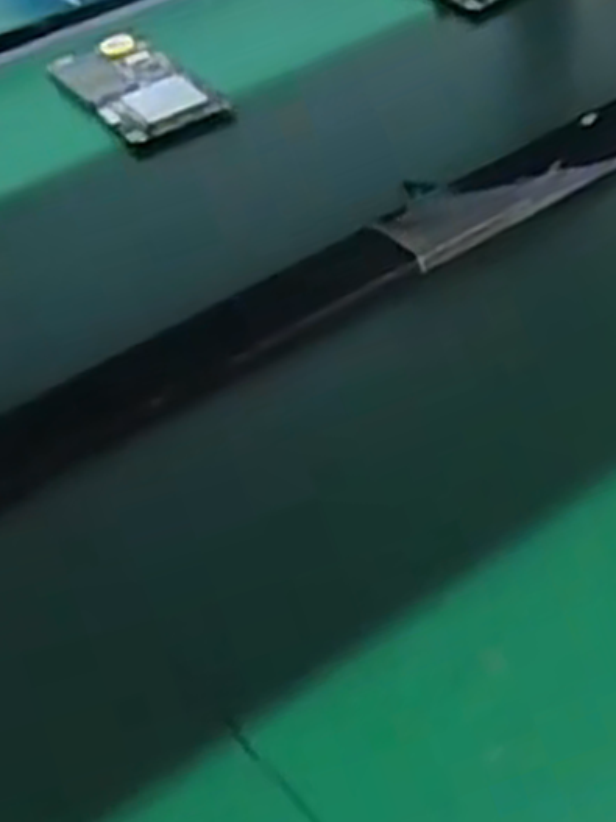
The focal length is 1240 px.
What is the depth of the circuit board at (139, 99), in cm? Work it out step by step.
Edges: (49, 68), (230, 113)
True size ~ 10.9 cm
Apparent size = sqrt((230 - 49)**2 + (113 - 68)**2) = 187 px
Distance = focal length * true size / apparent size = 1240 * 10.9 / 187 = 72.3 cm
